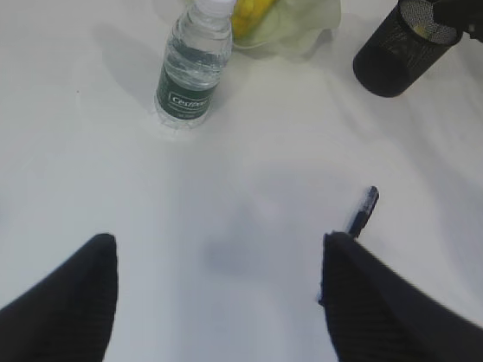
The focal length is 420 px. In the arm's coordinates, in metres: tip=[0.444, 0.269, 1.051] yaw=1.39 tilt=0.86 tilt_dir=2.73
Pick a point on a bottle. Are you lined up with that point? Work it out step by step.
Bottle: pixel (198, 50)
Where the gripper would land if it went straight down: (131, 332)
Offset right in the image ~ 0.025 m
Offset up in the image ~ 0.213 m
Image right, in the arm's axes = (cos(yaw), sin(yaw)) = (cos(1.39), sin(1.39)) = (0.180, 0.984)
Image up, in the arm's axes = (-sin(yaw), cos(yaw)) = (-0.984, 0.180)
Move = offset right * image right + offset up * image up = 0.025 * (0.180, 0.984) + 0.213 * (-0.984, 0.180) = (-0.205, 0.063) m
New position = tip + move = (0.444, 0.269) + (-0.205, 0.063) = (0.239, 0.332) m
Distance to move = sqrt((-0.205)**2 + 0.063**2) = 0.214 m
Lined up (within 0.02 m)? 0.214 >= 0.02, so no
